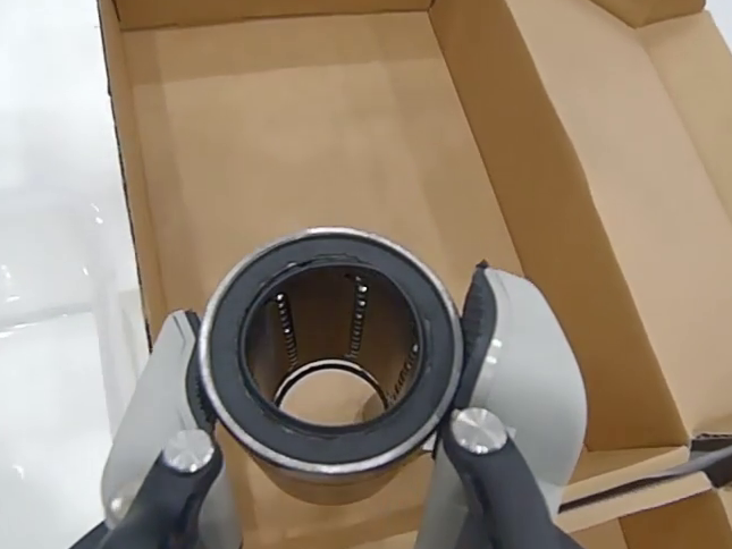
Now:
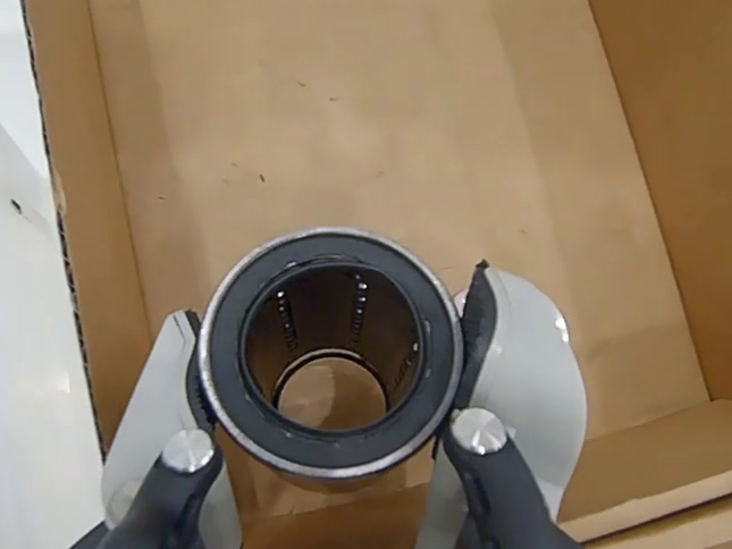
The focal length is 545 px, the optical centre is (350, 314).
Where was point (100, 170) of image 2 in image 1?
[155, 292]
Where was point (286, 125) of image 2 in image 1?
hidden
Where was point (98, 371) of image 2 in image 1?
hidden
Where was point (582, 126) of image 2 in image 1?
[486, 259]
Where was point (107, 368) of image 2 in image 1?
hidden
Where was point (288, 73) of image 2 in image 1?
[281, 224]
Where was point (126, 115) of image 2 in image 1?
[167, 252]
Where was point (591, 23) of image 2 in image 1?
[491, 188]
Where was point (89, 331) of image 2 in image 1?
hidden
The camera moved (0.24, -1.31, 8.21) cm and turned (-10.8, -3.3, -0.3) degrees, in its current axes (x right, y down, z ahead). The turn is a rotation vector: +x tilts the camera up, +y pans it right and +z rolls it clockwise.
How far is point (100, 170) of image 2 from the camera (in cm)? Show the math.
In image 1: (155, 292)
Lens distortion: small
With the camera's turn undone = (155, 292) rotated by (10.8, 3.3, 0.3) degrees = (186, 187)
Shift in x = 186 - 100 = 86 px
Pixels from centre = 186 - 350 = -164 px
Depth = (focal length * move right - pixels from centre * move ahead) / shift = (545 * 0.24 - (-164) * 8.21) / 86 = (130.8 - (-1346.44)) / 86 = 1477.24 / 86 = 17.2 cm
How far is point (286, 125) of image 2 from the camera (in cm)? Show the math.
In image 1: hidden, so can't triangulate
Depth: about 20.5 cm
